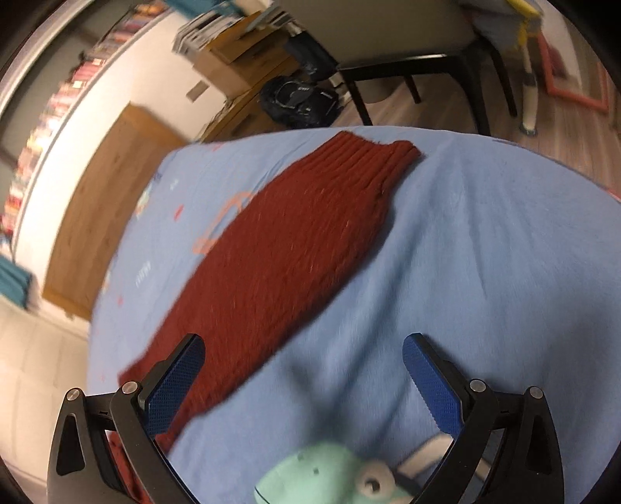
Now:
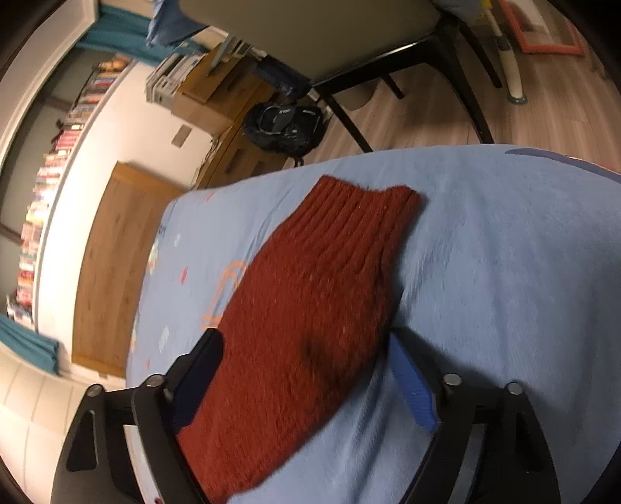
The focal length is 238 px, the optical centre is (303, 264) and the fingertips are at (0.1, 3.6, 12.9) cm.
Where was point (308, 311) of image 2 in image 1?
[315, 214]
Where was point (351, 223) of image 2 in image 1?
[362, 161]
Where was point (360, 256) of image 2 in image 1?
[366, 179]
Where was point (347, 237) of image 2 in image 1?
[356, 170]
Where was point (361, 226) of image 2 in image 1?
[370, 163]
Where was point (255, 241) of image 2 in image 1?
[267, 176]
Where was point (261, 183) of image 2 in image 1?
[275, 138]
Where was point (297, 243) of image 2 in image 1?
[312, 172]
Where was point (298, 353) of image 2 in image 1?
[299, 250]
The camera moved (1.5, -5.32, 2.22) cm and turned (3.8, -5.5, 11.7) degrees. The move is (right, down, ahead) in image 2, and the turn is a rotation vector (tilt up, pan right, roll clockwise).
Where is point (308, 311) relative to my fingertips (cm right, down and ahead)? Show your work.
Match in image 1: (315, 214)
Lens distortion: small
Corrected for the turn = (315, 214) rotated by (-3.8, 5.5, -11.7) degrees = (329, 226)
Disparity in y = 226 − 311 = -85 px
Pixels from centre = 226 − 264 = -38 px
Depth = (focal length × move down − pixels from centre × move ahead) ÷ disparity = (238 × (-5.32) − (-38) × 2.22) ÷ (-85) = (-1266.16 − (-84.36)) ÷ (-85) = -1181.8 ÷ (-85) = 13.9 cm
Right of the camera = (x − centre x) × depth ÷ focal length = (308 − 303) × 13.9 ÷ 238 = 0.3 cm
Down from the camera = (y − centre y) × depth ÷ focal length = (311 − 264) × 13.9 ÷ 238 = 2.7 cm
From the fingertips = (right, down, depth) − fingertips = (0.3, 2.7, 13.9) − (0.1, 3.6, 12.9) = (0.2, -0.9, 1.0) cm
If I closed now, would that point be between the fingertips? maybe
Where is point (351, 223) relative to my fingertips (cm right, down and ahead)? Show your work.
Match in image 1: (362, 161)
Lens distortion: too large to triangulate
Depth ≈ 15.6 cm
Right of the camera = (x − centre x) × depth ÷ focal length = (351 − 303) × 15.6 ÷ 238 = 3.1 cm
Down from the camera = (y − centre y) × depth ÷ focal length = (223 − 264) × 15.6 ÷ 238 = -2.7 cm
From the fingertips = (right, down, depth) − fingertips = (3.1, -2.7, 15.6) − (0.1, 3.6, 12.9) = (3.0, -6.3, 2.7) cm
If I closed now, would that point be between the fingertips? no
